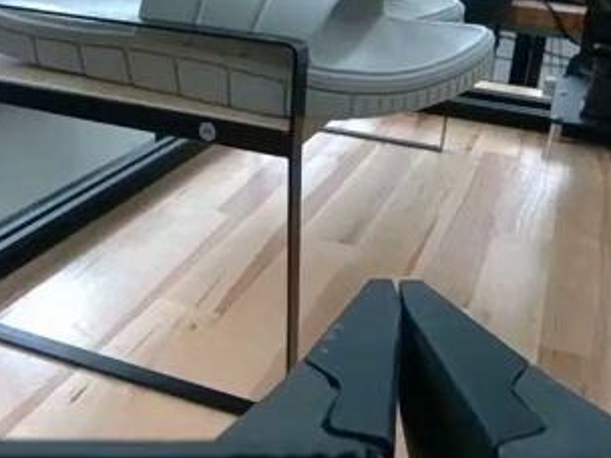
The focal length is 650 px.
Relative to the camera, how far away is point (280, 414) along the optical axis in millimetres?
63

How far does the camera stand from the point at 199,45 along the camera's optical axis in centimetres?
24.7

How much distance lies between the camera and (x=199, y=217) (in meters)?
0.494

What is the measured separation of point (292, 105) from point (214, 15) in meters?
0.047

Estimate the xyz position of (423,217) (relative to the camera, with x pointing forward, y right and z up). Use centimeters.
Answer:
(50.9, 9.3, 0.9)

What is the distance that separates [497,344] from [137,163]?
1.593 feet

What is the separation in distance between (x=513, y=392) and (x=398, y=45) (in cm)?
22.9

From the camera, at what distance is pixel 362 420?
0.202 feet

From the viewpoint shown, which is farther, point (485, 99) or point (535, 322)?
point (485, 99)

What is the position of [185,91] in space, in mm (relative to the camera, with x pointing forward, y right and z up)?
(259, -47, 55)

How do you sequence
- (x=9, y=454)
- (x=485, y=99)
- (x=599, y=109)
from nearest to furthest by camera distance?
1. (x=9, y=454)
2. (x=599, y=109)
3. (x=485, y=99)

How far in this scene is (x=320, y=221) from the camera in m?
0.495

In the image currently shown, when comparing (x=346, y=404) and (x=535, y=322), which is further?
(x=535, y=322)

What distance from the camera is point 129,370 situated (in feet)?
1.122

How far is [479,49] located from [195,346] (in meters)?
0.215

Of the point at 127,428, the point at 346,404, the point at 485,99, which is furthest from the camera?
the point at 485,99

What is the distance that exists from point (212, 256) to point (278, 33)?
231 mm

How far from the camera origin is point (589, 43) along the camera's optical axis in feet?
2.184

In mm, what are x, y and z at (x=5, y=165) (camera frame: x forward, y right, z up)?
(2682, -1203, 258)

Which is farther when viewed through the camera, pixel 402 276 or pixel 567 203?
pixel 567 203

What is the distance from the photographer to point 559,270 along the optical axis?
44.6 centimetres

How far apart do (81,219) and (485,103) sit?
0.473 metres

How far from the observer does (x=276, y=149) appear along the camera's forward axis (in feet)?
0.818
